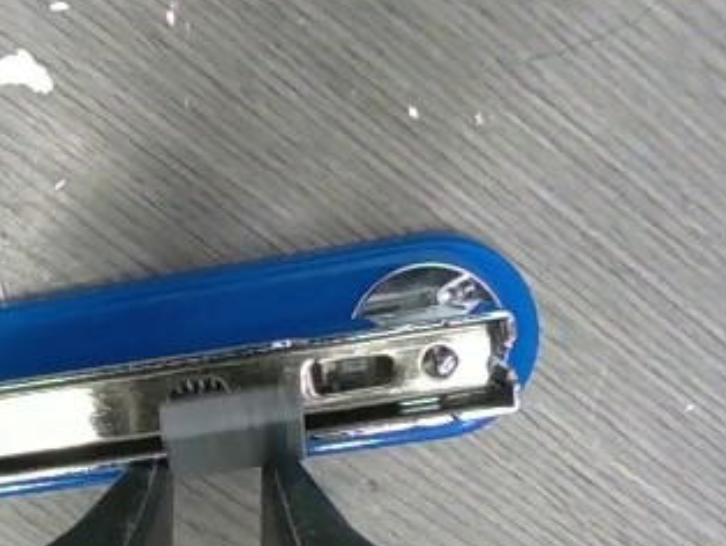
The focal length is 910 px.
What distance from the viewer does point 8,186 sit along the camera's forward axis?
0.503 feet

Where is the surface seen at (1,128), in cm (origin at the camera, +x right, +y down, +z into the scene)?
(-6.2, -2.5, 15.2)

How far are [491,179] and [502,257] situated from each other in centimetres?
1.4

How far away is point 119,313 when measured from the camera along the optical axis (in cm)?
15.3

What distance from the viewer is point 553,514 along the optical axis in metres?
0.183

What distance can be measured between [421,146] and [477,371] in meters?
0.041

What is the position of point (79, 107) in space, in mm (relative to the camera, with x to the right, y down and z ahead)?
(-49, -28, 154)

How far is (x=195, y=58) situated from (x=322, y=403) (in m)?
0.062

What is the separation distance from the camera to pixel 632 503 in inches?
7.31

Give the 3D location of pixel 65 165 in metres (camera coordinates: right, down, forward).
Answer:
(-0.052, -0.019, 0.155)

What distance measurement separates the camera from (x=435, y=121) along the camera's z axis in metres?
0.166

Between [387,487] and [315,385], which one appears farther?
[387,487]

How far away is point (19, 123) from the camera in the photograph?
0.152 meters

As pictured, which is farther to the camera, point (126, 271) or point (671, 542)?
point (671, 542)

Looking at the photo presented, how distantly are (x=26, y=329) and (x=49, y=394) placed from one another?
16 millimetres

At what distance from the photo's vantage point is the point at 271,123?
0.161 meters

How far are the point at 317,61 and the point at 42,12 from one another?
0.047 metres

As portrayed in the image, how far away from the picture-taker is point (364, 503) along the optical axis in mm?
175

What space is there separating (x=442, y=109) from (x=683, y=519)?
95mm

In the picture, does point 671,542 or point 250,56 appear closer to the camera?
point 250,56

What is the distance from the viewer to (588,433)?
0.181m
